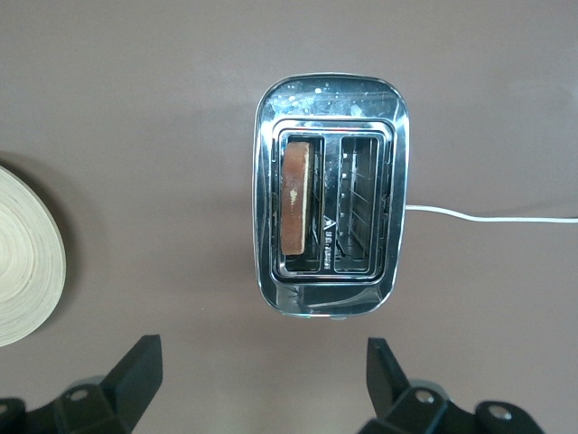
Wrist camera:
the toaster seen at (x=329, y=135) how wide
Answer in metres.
0.155
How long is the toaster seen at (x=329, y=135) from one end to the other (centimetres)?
24.9
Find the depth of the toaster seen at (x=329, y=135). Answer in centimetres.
33.8
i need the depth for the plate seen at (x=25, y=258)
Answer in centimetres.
53.2
